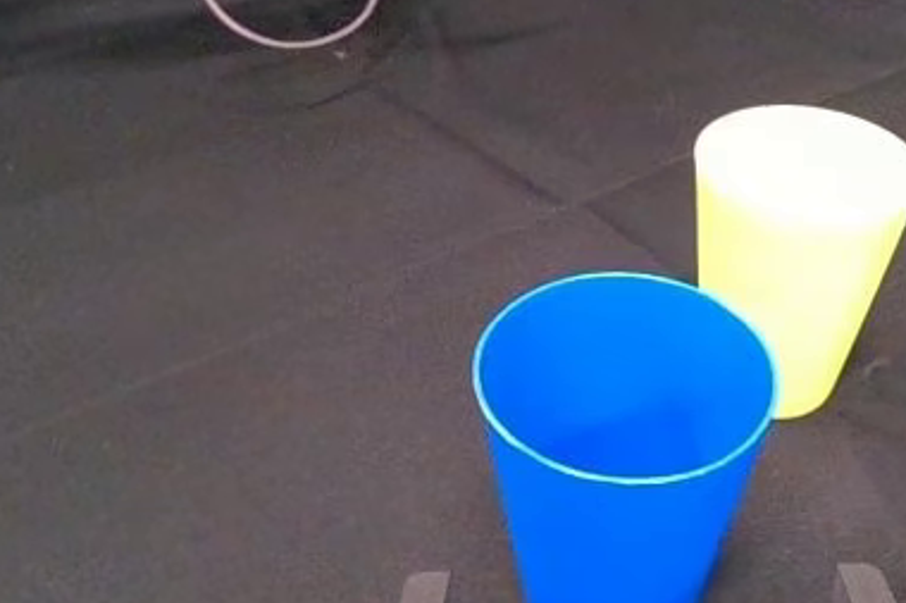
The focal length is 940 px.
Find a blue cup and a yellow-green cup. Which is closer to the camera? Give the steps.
Blue cup: pixel (625, 389), depth ≈ 23.6 cm
Yellow-green cup: pixel (809, 189), depth ≈ 26.0 cm
Depths: 23.6 < 26.0
Closer to the camera: blue cup
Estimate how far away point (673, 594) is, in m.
0.210
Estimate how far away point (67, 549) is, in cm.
25.3
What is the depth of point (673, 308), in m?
0.219
